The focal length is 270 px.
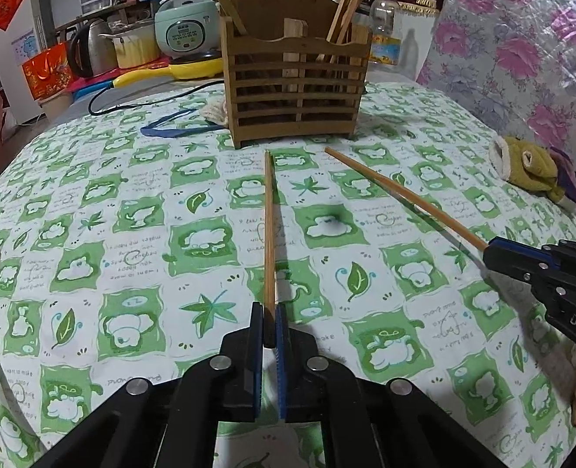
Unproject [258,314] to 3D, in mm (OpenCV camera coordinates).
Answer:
(-12, 34, 109)

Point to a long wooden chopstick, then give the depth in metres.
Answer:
(269, 230), 0.172 metres

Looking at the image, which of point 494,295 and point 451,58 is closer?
point 494,295

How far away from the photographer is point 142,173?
0.727 ft

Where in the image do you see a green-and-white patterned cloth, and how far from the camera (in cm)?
[128, 225], 17.6 cm

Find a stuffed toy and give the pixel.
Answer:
(530, 169)

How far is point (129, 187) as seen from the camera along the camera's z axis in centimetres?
20.7

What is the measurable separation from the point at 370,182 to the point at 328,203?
56mm

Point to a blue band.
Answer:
(172,125)

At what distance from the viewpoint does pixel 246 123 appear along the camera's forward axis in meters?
0.251

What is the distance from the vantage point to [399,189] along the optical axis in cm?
21.0

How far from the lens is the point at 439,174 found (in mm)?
255

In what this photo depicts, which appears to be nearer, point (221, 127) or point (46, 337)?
point (46, 337)

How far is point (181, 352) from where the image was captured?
0.392 ft

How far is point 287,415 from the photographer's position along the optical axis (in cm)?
6.4

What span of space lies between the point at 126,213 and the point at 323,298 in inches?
6.30

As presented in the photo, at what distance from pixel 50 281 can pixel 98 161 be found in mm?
161

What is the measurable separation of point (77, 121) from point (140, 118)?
192 mm

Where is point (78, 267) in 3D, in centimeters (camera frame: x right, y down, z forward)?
(-14.6, 2.2, 14.5)

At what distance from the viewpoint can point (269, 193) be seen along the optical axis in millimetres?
201

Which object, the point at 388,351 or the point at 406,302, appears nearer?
the point at 388,351

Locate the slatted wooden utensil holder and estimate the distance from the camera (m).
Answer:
(293, 90), 0.237 m
